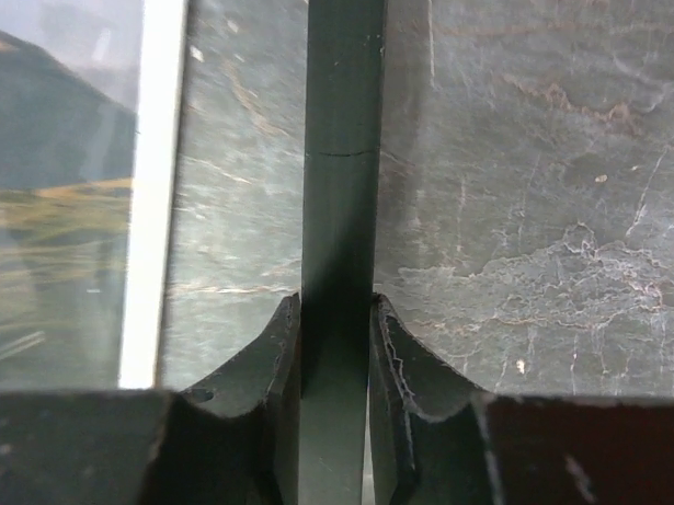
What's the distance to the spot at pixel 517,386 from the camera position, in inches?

Roughly 7.2 in.

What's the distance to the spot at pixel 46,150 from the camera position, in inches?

Roughly 6.7 in.

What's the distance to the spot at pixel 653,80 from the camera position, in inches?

Roughly 6.1 in.

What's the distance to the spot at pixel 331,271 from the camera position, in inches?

Roughly 5.1 in.

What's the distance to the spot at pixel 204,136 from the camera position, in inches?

Roughly 6.6 in.

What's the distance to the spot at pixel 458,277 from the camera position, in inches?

Roughly 6.9 in.

